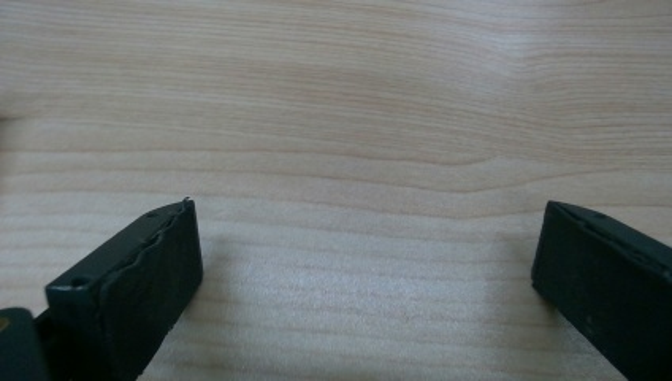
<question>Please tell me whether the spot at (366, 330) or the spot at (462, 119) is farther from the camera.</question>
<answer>the spot at (462, 119)</answer>
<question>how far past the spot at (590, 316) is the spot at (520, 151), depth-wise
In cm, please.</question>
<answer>about 4.6 centimetres</answer>
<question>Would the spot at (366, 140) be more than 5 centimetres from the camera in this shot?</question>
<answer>yes</answer>
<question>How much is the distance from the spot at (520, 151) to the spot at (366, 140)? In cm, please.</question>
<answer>about 5.2 centimetres</answer>
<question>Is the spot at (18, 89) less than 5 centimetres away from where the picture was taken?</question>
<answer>no</answer>
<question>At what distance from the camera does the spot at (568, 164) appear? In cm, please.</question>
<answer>about 11.4 centimetres</answer>
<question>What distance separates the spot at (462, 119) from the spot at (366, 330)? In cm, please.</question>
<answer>about 7.8 centimetres</answer>
